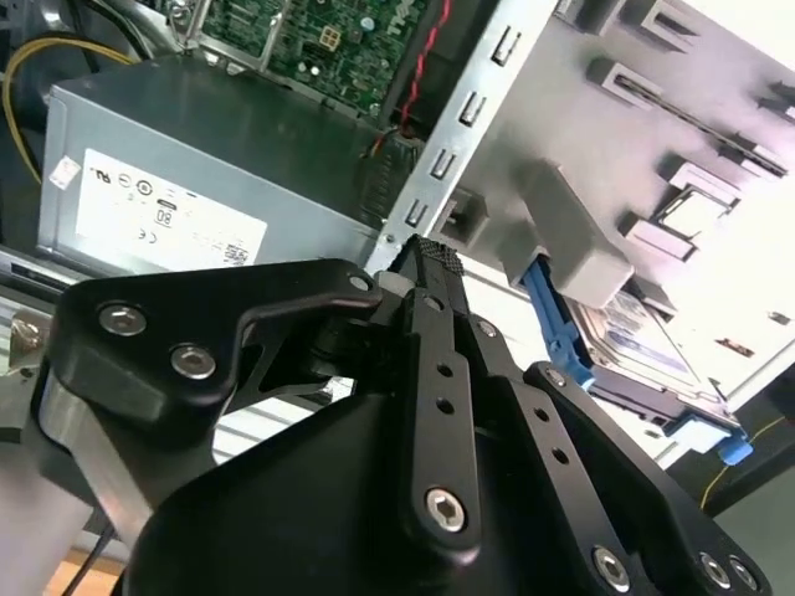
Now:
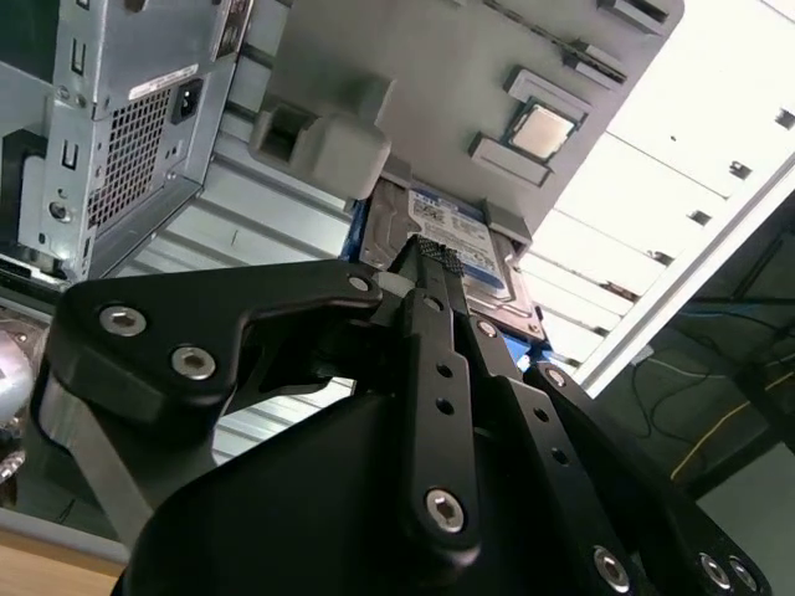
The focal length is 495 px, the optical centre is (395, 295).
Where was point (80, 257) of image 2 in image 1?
hidden
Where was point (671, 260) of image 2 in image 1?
[787, 320]
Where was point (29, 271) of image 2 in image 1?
hidden
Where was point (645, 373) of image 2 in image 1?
hidden
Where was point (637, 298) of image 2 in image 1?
[751, 354]
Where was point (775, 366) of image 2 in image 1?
out of view
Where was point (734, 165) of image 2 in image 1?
out of view
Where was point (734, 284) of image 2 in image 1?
hidden
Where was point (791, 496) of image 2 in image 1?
out of view
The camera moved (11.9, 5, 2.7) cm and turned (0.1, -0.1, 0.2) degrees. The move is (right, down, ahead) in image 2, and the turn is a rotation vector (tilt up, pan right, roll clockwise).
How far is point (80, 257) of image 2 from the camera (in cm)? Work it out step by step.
In image 1: hidden, so can't triangulate
Estimated depth ≈ 21.4 cm
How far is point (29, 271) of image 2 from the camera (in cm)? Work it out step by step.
In image 1: hidden, so can't triangulate
Estimated depth ≈ 22.0 cm
